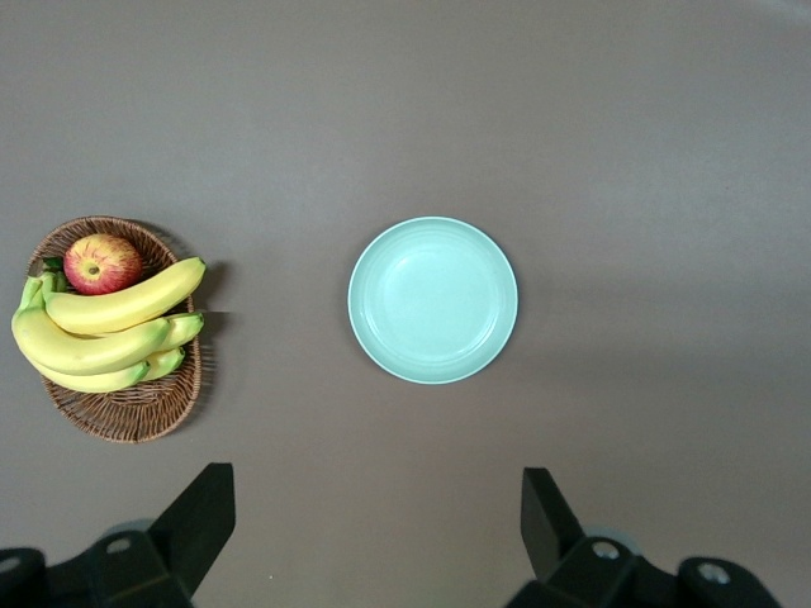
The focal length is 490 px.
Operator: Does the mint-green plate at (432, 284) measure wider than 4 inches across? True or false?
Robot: True.
